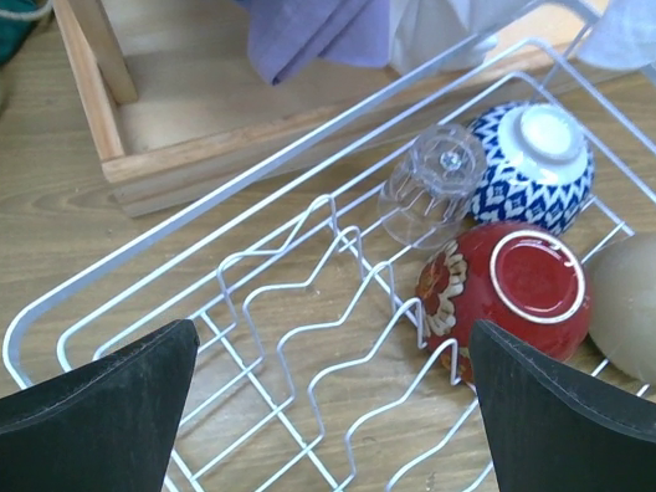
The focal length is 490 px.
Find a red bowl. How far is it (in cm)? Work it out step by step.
Position in the image: (511, 275)
Edges: (423, 316), (584, 277)
Apparent size = √((584 − 423)² + (316 − 277)²) = 166 px
Physical size ≈ 9.9 cm
Depth = focal length × physical size ÷ apparent size = 490 × 9.9 ÷ 166 = 29.2 cm
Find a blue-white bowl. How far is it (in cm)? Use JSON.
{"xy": [538, 178], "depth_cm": 33.6}
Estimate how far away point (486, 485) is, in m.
0.32
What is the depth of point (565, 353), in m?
0.29
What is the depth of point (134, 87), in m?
0.38
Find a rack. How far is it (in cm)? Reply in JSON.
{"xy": [328, 445], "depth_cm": 31.7}
